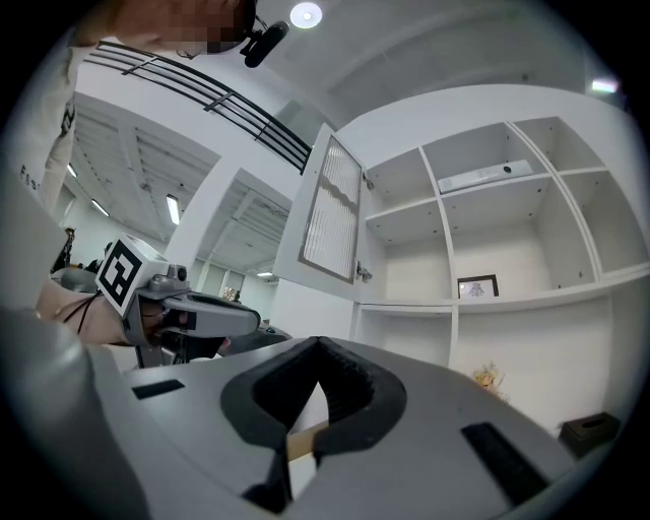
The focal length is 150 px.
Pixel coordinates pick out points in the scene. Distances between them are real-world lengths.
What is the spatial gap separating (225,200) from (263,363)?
2636 mm

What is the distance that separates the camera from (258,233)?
2734 millimetres

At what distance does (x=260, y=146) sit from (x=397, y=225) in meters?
1.718

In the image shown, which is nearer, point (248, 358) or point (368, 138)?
point (248, 358)

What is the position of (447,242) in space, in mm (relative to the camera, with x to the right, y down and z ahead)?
(319, -47, 333)

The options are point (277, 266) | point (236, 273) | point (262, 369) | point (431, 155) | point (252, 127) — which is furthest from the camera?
point (236, 273)

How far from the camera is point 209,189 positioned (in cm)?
103.4

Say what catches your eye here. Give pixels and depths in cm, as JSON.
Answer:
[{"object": "cabinet door", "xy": [330, 208], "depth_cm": 43.3}]

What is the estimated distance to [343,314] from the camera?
75.8 centimetres

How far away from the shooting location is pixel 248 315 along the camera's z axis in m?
0.147

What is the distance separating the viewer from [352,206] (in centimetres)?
52.2

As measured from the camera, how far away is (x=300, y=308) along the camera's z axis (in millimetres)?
1023

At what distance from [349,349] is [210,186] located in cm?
151.7

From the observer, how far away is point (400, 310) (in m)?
0.370

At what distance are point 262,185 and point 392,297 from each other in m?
1.571

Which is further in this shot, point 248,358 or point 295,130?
point 295,130

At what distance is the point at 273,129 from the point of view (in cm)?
174.6

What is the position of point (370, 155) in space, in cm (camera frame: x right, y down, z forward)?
(37.9, -85.7, 108.5)
